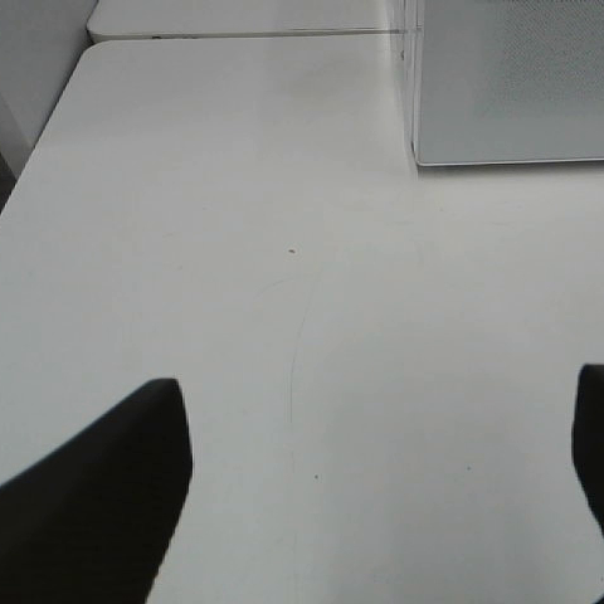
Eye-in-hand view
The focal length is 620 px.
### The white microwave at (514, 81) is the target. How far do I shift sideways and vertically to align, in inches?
Right: 4.1 inches, then up: 1.7 inches

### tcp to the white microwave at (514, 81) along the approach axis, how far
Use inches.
15.2 inches

